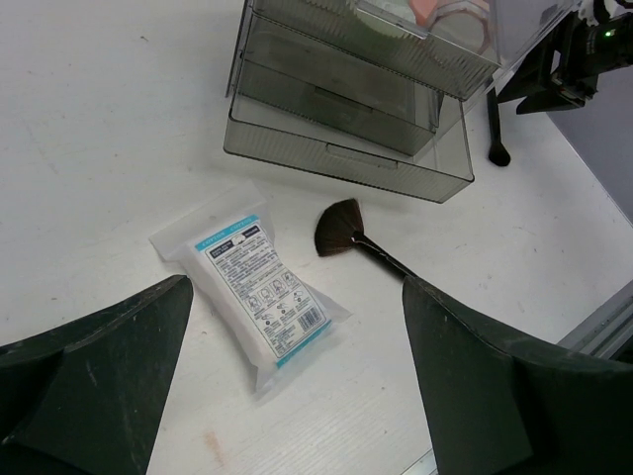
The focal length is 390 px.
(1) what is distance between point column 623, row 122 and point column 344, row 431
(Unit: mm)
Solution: 661 millimeters.
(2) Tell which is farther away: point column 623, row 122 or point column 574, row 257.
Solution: Point column 623, row 122.
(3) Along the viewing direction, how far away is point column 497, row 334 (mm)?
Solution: 88 millimeters.
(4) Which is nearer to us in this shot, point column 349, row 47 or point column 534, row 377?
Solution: Point column 534, row 377.
